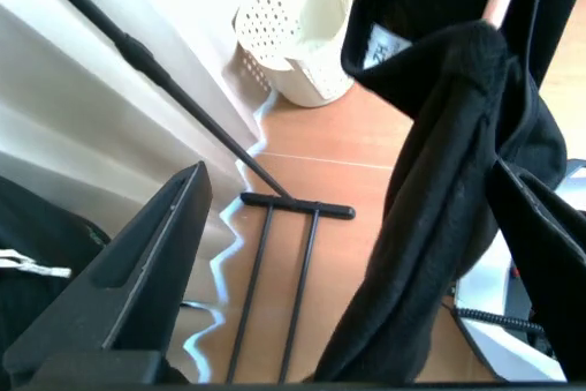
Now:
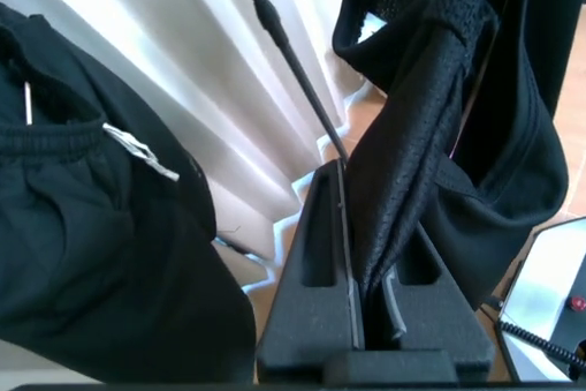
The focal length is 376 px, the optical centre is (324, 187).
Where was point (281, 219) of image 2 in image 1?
[218, 254]
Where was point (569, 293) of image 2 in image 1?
[510, 264]
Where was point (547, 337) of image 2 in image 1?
[500, 311]
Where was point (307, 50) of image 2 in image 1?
[201, 74]
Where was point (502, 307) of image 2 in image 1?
[455, 293]
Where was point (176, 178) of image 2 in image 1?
[67, 273]
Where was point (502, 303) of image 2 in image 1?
[454, 289]
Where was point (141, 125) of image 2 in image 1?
[3, 219]
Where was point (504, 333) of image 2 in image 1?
[463, 319]
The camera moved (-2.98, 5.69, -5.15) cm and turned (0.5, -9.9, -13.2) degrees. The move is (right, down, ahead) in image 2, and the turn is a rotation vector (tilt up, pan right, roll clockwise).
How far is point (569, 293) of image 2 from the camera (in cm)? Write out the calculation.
Same point in image 1: (510, 264)
Lens distortion: small
Without the rotation = (510, 264) rotated by (-0.5, 9.9, 13.2) degrees = (573, 329)
Parallax in y = 329 - 293 = 36 px
Pixels from centre = 329 - 187 = 142 px
Depth = (focal length * move down - pixels from centre * move ahead) / parallax = (376 * 5.69 - 142 * (-5.15)) / 36 = (2139.44 - (-731.3)) / 36 = 2870.74 / 36 = 79.7 cm
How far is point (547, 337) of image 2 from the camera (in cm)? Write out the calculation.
Same point in image 1: (500, 311)
Lens distortion: small
Without the rotation = (500, 311) rotated by (-0.5, 9.9, 13.2) degrees = (549, 375)
Parallax in y = 375 - 337 = 38 px
Pixels from centre = 375 - 187 = 188 px
Depth = (focal length * move down - pixels from centre * move ahead) / parallax = (376 * 5.69 - 188 * (-5.15)) / 38 = (2139.44 - (-968.2)) / 38 = 3107.64 / 38 = 81.8 cm
